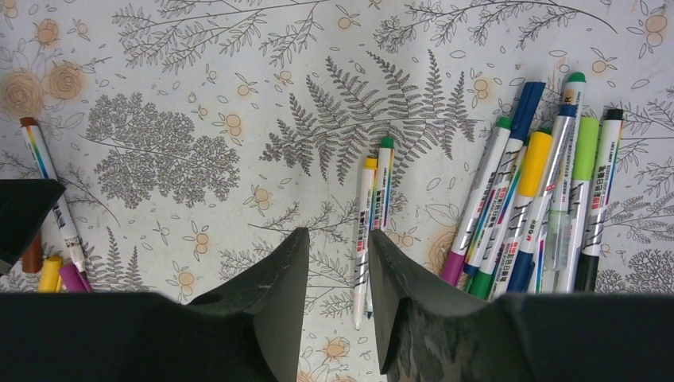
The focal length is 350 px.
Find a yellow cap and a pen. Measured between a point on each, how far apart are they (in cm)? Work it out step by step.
Yellow cap: at (541, 139), depth ≈ 21.9 cm
Pen: at (611, 126), depth ≈ 22.5 cm
Offset in the image plane ≈ 5.1 cm
Depth offset = 22.5 - 21.9 = 0.6 cm
Distance = √(offset in the image plane² + depth offset²) = √(5.1² + 0.6²) = 5.1 cm
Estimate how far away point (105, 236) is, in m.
0.28
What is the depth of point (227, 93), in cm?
25.7
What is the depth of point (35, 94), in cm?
27.2
